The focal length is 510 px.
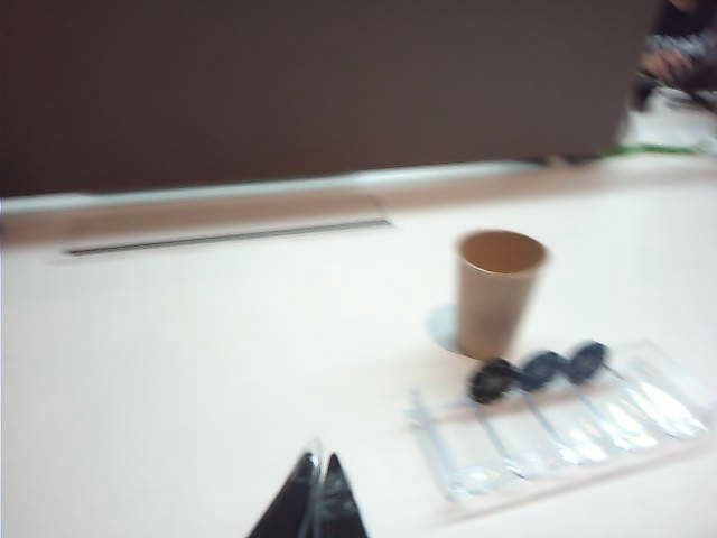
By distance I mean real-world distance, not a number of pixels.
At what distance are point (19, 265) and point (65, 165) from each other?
0.481 feet

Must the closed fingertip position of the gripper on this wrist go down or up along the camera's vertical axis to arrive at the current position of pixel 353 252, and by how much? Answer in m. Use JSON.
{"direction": "up", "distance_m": 0.058}

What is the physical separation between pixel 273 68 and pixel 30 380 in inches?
16.82

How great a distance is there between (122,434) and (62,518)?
0.064 m

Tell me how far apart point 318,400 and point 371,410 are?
0.041m

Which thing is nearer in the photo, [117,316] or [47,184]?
[117,316]

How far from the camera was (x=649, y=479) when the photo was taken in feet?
1.083

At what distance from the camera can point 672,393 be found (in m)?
0.394

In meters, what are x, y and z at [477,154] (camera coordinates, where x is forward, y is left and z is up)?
(0.760, -0.164, 0.174)

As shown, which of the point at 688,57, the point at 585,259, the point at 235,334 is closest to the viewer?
the point at 235,334

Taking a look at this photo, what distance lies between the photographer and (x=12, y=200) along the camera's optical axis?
2.070 ft

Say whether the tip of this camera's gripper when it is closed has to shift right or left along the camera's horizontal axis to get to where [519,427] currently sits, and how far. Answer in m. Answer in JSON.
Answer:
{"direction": "right", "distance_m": 0.117}

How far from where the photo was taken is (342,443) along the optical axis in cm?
35.0

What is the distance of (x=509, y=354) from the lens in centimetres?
43.2

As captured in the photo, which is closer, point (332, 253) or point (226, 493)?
point (226, 493)

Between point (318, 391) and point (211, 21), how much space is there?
17.41 inches

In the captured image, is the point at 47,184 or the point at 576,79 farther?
the point at 576,79

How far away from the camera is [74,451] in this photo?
1.117 feet

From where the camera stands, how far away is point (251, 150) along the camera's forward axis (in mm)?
670

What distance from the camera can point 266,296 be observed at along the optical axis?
0.501 m

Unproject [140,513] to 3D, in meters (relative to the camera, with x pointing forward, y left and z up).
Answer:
(0.303, 0.135, -0.145)

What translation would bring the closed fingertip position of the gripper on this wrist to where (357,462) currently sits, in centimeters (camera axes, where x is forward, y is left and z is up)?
(24.2, -0.3, -8.9)

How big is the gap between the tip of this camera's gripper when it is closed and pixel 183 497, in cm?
26.2

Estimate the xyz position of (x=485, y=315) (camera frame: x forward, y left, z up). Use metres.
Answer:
(0.395, -0.091, -0.035)

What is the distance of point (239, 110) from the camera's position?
639 millimetres

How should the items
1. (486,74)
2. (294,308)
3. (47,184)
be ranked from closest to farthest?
1. (294,308)
2. (47,184)
3. (486,74)

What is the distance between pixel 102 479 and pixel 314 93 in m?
0.495
